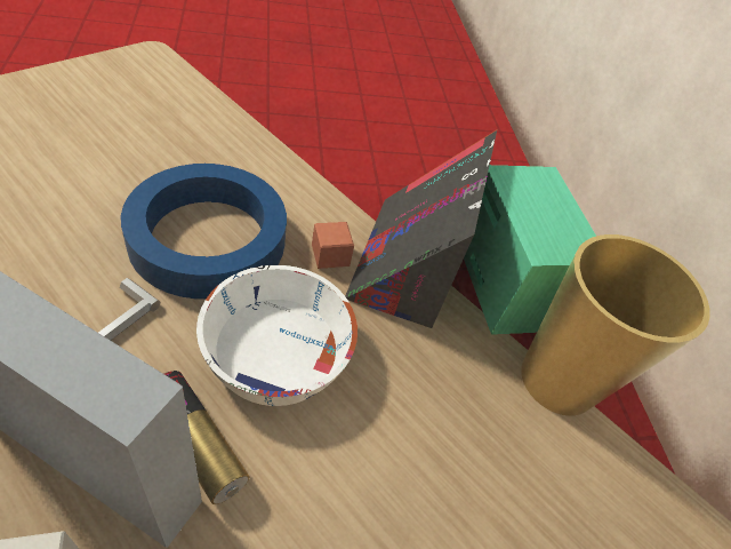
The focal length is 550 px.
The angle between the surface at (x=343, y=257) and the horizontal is 90°.
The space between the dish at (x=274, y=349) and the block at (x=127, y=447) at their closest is 47 millimetres.
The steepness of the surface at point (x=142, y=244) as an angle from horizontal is 0°.
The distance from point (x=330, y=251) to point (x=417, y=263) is 71 millimetres.
